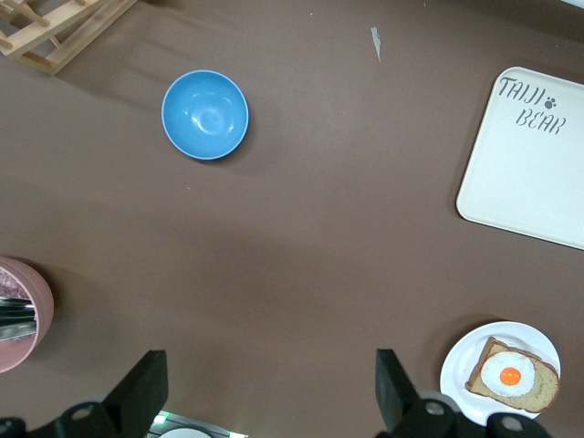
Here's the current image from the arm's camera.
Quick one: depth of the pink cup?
about 59.3 centimetres
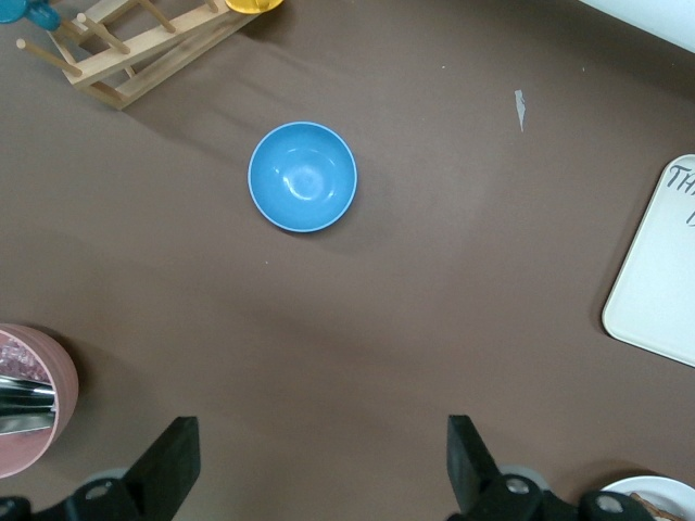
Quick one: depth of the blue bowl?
about 55.1 centimetres
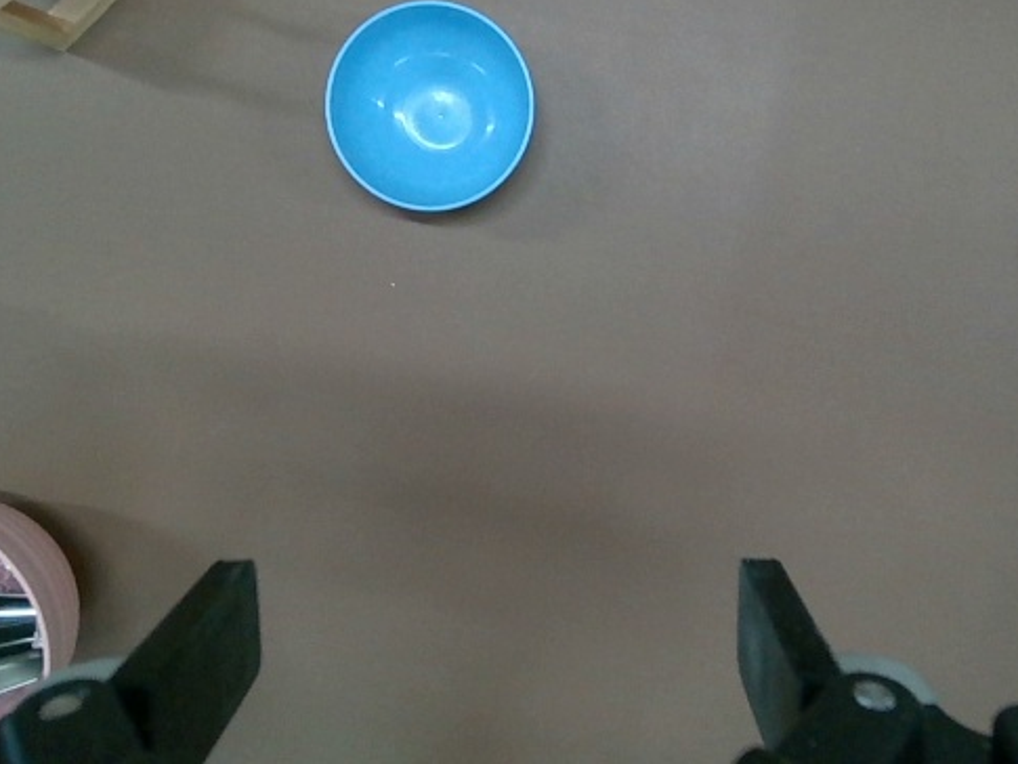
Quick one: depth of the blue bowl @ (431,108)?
about 55.9 centimetres
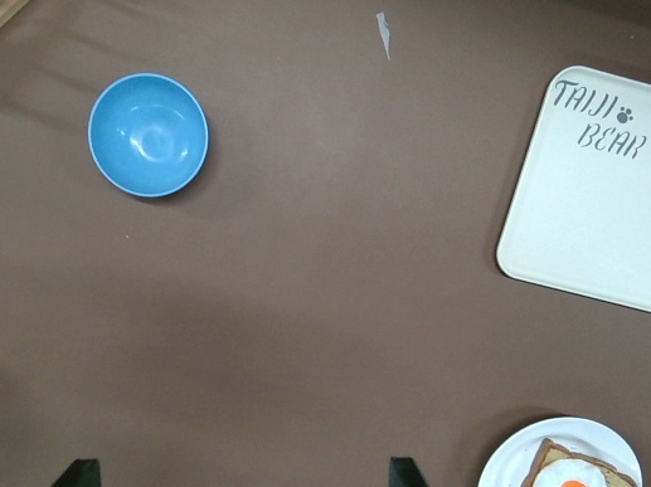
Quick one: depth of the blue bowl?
about 57.8 centimetres
